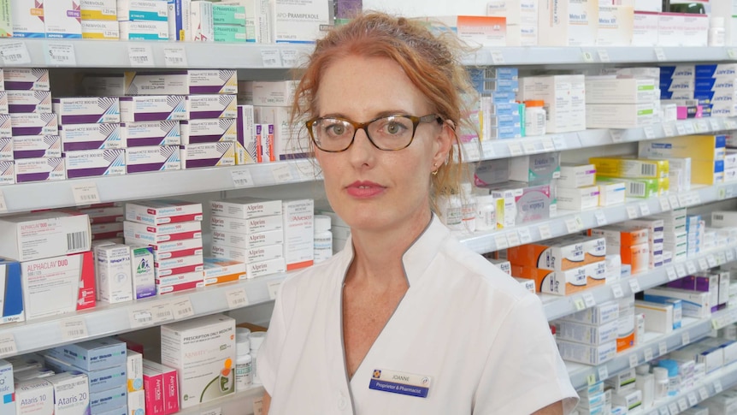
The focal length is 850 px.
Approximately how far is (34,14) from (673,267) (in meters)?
3.31

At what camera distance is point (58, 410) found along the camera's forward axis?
92.0 inches

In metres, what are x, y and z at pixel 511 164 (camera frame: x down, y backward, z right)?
(-0.19, -3.81, 0.64)

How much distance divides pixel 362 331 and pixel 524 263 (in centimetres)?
211

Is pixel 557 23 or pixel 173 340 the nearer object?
pixel 173 340

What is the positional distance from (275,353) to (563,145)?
6.23 feet

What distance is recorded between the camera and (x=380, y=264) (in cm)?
196

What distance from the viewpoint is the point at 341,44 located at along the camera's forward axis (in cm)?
189

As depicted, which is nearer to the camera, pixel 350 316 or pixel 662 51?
pixel 350 316

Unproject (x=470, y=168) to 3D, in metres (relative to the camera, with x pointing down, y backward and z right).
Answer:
(-0.13, -2.78, 0.33)

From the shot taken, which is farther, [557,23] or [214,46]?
[557,23]

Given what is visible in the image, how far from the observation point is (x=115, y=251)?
8.06 ft

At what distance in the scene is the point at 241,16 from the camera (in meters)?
2.61

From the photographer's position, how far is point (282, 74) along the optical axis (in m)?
3.26

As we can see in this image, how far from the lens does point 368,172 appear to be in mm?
1793

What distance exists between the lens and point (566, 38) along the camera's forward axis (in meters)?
3.62

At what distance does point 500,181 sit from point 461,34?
0.83 metres

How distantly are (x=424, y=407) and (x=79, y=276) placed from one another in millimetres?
1135

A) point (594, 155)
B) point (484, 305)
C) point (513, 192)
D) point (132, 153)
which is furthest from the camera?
point (594, 155)

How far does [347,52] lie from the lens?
186 cm

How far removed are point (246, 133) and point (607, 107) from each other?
1908 mm

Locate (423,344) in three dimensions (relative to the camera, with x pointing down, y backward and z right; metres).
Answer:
(0.29, -1.80, 0.12)

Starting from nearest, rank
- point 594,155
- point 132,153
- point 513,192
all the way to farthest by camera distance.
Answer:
point 132,153 < point 513,192 < point 594,155
